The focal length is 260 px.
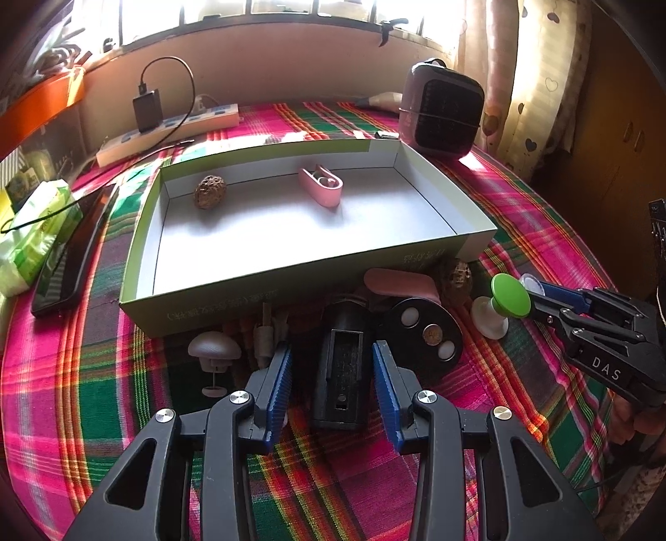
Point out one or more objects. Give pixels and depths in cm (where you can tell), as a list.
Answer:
- open shallow box (142, 232): 13.1 cm
- plaid cloth (104, 395)
- pink clip-like case (321, 184): 19.3 cm
- brown pitted nut (210, 191): 17.4 cm
- small heater (441, 110): 24.7 cm
- black round disc (425, 333): 12.2 cm

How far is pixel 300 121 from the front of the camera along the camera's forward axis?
35.5cm

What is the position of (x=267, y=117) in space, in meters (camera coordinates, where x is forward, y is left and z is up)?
(0.364, 0.113, 0.284)

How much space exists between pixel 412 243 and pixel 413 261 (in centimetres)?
1.6

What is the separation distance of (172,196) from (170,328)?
0.466 ft

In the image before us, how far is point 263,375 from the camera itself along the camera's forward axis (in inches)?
3.59

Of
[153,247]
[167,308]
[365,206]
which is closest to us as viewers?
[167,308]

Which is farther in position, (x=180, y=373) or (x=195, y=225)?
(x=195, y=225)

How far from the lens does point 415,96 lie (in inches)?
9.48

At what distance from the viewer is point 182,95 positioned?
0.352 meters

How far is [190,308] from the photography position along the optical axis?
113 mm

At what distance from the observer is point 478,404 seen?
4.62 inches

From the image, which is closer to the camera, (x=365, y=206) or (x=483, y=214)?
(x=483, y=214)

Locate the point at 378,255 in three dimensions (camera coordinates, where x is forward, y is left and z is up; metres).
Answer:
(0.132, -0.024, 0.014)

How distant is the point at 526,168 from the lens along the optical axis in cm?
67.4

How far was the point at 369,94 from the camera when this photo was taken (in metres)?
0.498

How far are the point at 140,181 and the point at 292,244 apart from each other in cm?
22.2

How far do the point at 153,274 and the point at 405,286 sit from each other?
159mm
